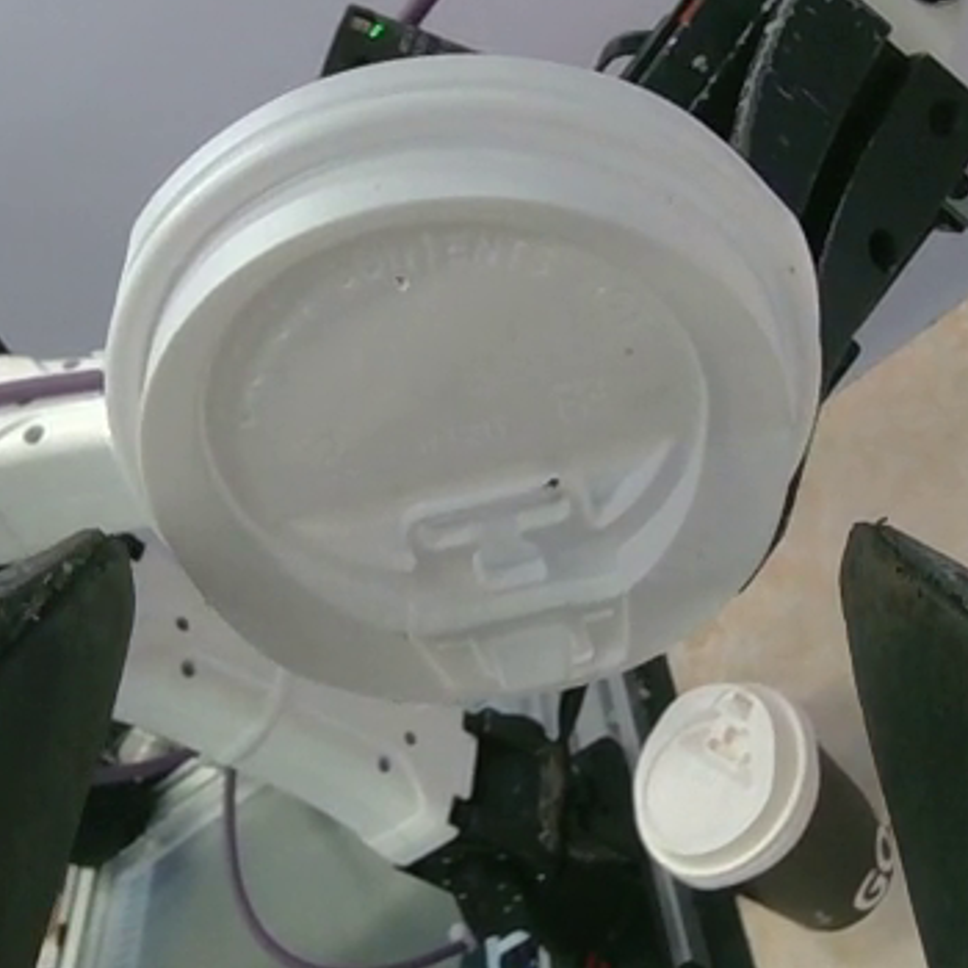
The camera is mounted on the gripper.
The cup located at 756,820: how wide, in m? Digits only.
0.078
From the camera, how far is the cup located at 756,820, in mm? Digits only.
485
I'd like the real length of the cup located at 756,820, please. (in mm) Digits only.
124
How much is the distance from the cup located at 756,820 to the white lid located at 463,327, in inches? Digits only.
16.2
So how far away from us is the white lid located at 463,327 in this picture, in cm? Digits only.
13.0
